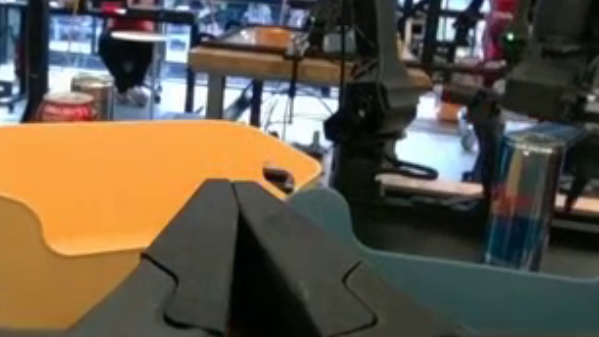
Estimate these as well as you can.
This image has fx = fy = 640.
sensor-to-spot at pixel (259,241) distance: 8.4 centimeters
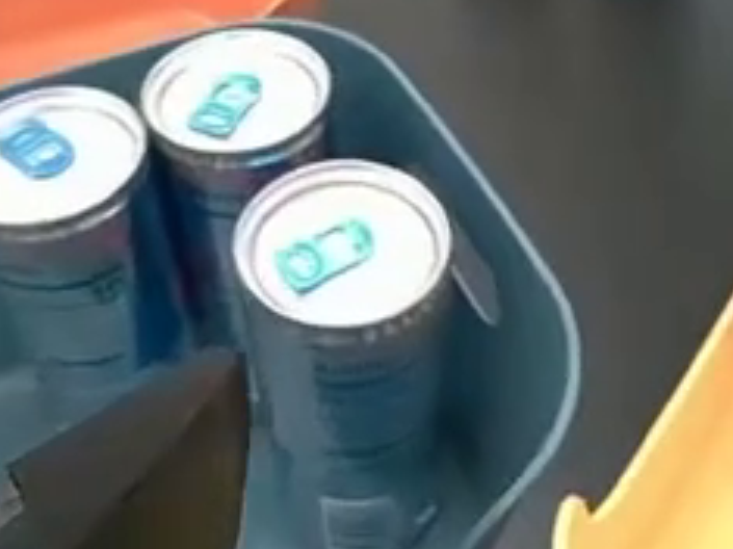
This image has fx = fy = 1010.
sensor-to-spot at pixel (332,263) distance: 24.3 centimeters
